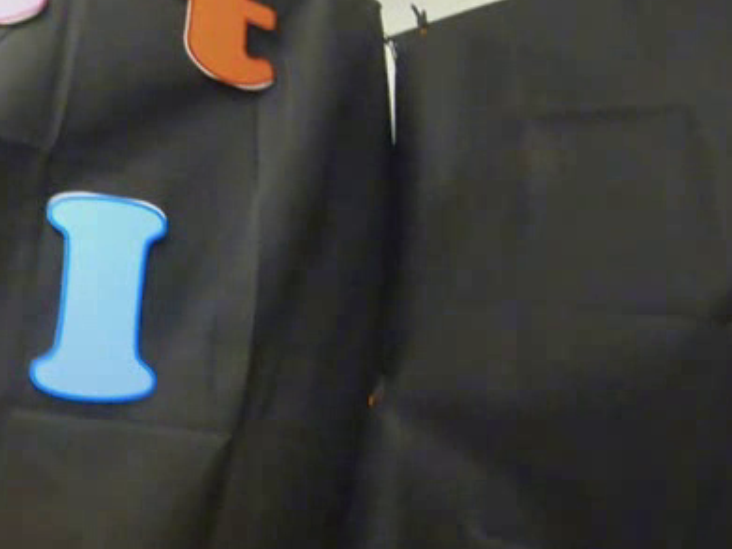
<question>Range to pixel <160, 285>?
A. 79.1 cm
B. 118.5 cm
C. 52.8 cm</question>
<answer>A. 79.1 cm</answer>
<question>Range to pixel <487, 527>?
A. 126.0 cm
B. 82.0 cm</question>
<answer>B. 82.0 cm</answer>
<question>Range to pixel <36, 79>?
A. 73.8 cm
B. 160.9 cm</question>
<answer>A. 73.8 cm</answer>
<question>Range to pixel <103, 287>?
A. 148.5 cm
B. 73.8 cm</question>
<answer>B. 73.8 cm</answer>
<question>Range to pixel <94, 240>?
A. 244.7 cm
B. 134.7 cm
C. 74.2 cm</question>
<answer>C. 74.2 cm</answer>
<question>Range to pixel <10, 216>?
A. 98.9 cm
B. 47.0 cm
C. 68.2 cm
D. 32.4 cm</question>
<answer>C. 68.2 cm</answer>
<question>i need the depth for pixel <81, 19>
A. 40.2 cm
B. 20.0 cm
C. 80.6 cm
D. 161.7 cm</question>
<answer>C. 80.6 cm</answer>
<question>I'm wondering how far pixel <94, 240> is from pixel <487, 527>.
A. 26.6 cm
B. 69.6 cm
C. 43.0 cm
D. 16.4 cm</question>
<answer>B. 69.6 cm</answer>
